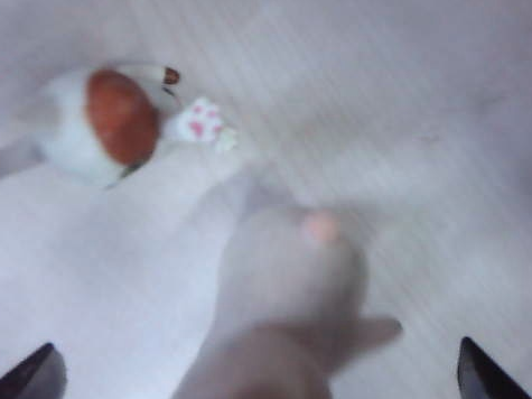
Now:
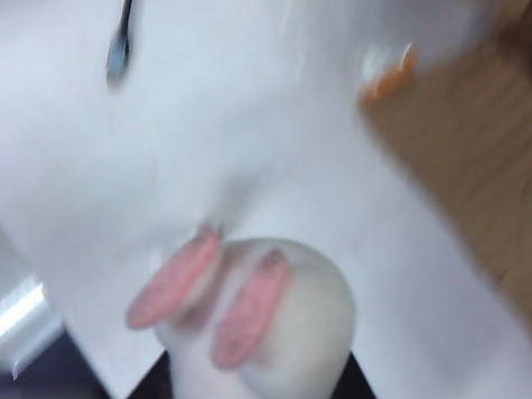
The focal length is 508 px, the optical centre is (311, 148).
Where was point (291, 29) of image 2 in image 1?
out of view
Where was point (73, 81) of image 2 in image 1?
out of view
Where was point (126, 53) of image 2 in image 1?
out of view
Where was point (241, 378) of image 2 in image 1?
moved
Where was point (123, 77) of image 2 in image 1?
out of view
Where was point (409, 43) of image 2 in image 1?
out of view
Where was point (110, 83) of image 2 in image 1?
out of view
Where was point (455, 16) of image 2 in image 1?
out of view
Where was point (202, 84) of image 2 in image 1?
out of view
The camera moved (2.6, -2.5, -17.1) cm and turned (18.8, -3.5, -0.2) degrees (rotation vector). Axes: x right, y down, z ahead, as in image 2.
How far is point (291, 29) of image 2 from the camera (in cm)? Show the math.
In image 1: out of view, so can't triangulate
Depth by eye ≈ 33.9 cm
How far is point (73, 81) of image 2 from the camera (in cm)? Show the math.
In image 1: out of view, so can't triangulate
Depth by eye ≈ 33.6 cm
